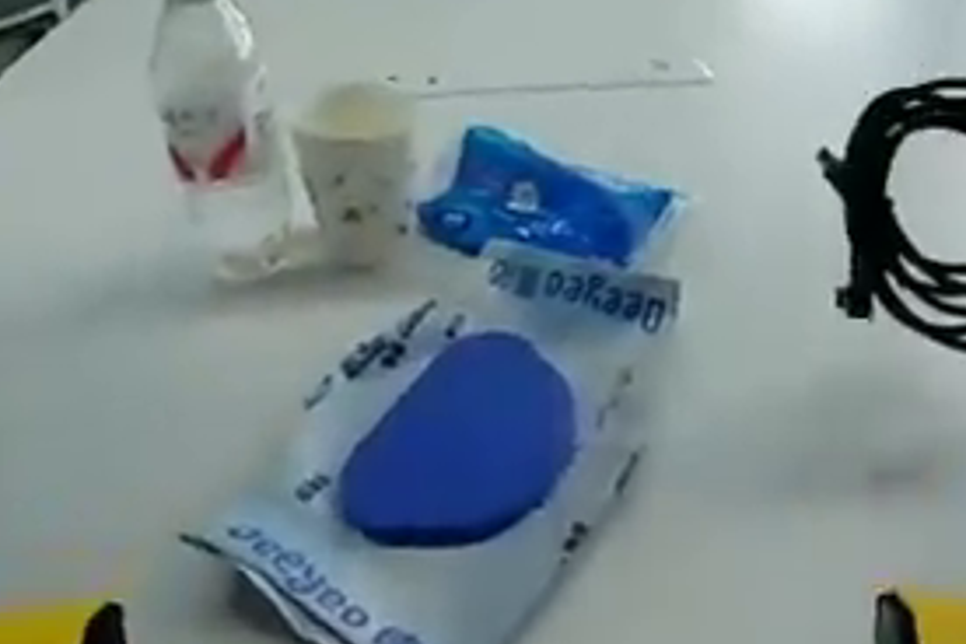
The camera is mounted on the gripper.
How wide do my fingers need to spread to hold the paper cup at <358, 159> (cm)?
5.4 centimeters.
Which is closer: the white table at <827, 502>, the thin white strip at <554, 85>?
The white table.
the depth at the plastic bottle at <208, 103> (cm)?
31.7 centimeters.
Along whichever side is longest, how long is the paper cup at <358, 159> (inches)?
3.7 inches.
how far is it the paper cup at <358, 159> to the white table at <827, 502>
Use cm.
25.6 centimeters.
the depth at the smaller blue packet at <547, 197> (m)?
0.410 meters.
